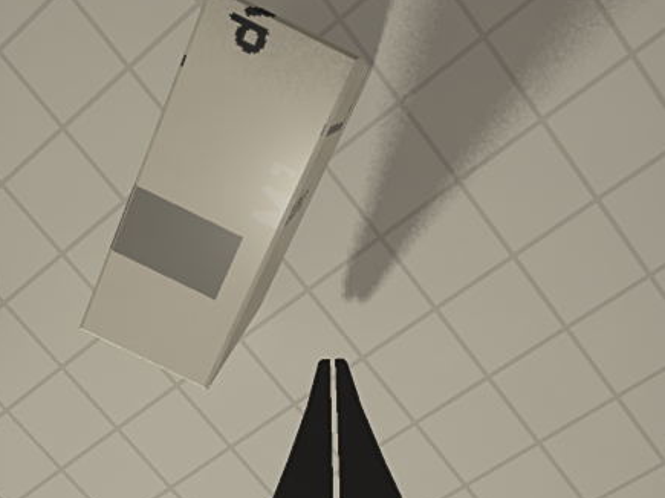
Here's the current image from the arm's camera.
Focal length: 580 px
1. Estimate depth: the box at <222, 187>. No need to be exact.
10 cm
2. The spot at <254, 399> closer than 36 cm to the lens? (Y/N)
Y
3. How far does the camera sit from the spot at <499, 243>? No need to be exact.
14 cm
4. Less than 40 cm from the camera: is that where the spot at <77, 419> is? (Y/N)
Y
